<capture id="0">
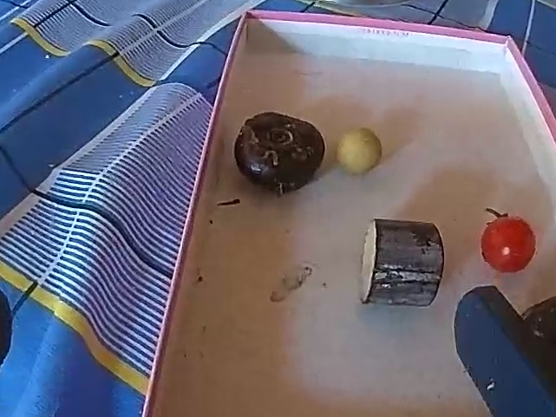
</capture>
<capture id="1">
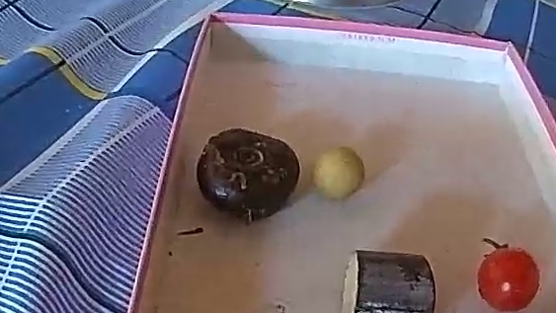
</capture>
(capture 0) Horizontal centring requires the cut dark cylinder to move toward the left.
